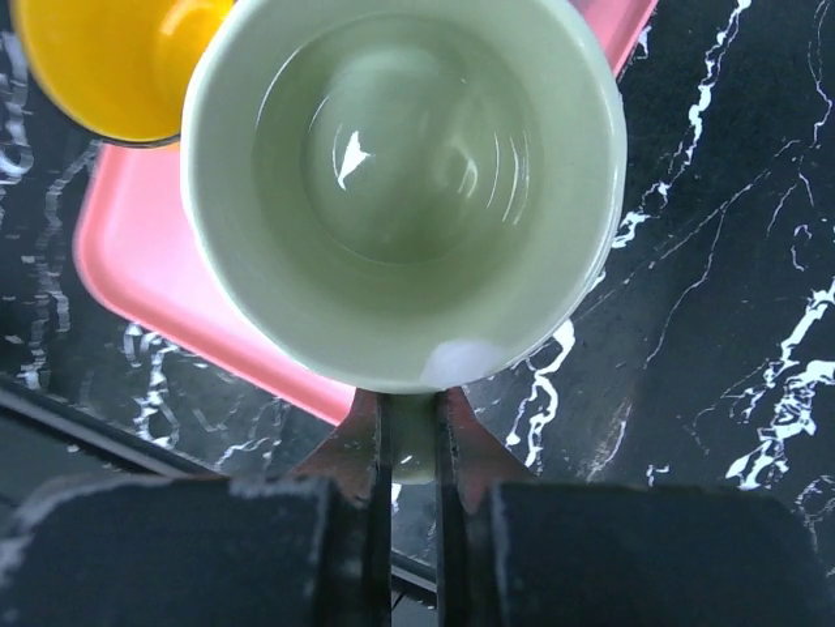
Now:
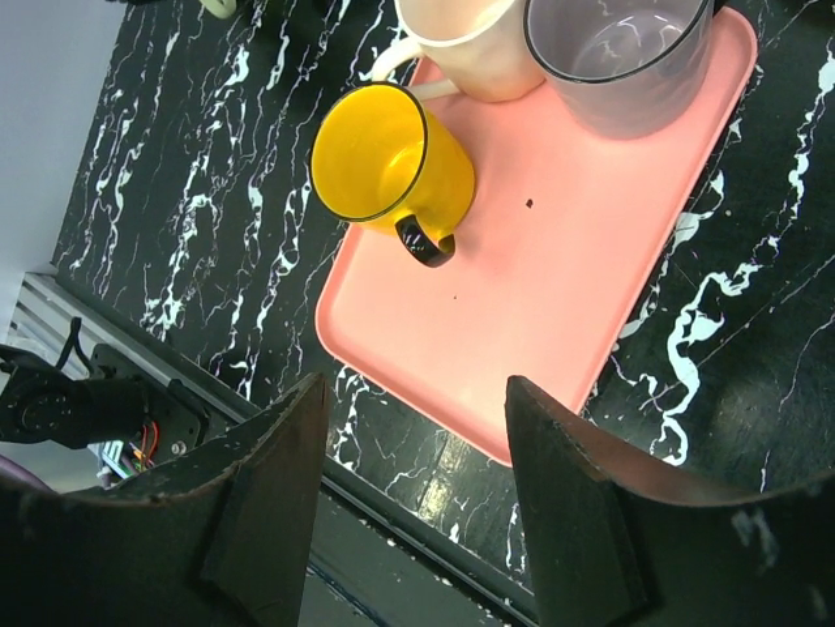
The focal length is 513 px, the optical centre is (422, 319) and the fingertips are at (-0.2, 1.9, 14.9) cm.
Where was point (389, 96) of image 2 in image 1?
out of view
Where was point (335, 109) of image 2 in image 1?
out of view
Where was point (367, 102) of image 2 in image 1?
out of view
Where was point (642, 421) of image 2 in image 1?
[513, 381]
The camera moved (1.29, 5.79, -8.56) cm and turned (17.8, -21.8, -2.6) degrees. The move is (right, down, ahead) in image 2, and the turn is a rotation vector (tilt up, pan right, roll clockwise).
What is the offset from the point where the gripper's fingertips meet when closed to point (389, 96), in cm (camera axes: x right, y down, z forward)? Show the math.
In image 1: out of view, so can't triangulate
Depth by eye ≈ 31.6 cm
Right of the camera = (x - centre x) · depth / focal length = (389 - 422) · 31.6 / 513 = -2.0 cm
Down from the camera = (y - centre y) · depth / focal length = (96 - 319) · 31.6 / 513 = -13.7 cm
From the fingertips = (right, down, depth) - fingertips = (-2.0, -13.7, 31.6) - (-0.2, 1.9, 14.9) = (-1.8, -15.6, 16.7) cm
Between the fingers? no
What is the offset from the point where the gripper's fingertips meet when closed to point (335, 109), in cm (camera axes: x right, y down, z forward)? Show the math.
In image 1: out of view, so can't triangulate
Depth by eye ≈ 32.6 cm
Right of the camera = (x - centre x) · depth / focal length = (335 - 422) · 32.6 / 513 = -5.5 cm
Down from the camera = (y - centre y) · depth / focal length = (109 - 319) · 32.6 / 513 = -13.3 cm
From the fingertips = (right, down, depth) - fingertips = (-5.5, -13.3, 32.6) - (-0.2, 1.9, 14.9) = (-5.3, -15.2, 17.7) cm
Between the fingers? no
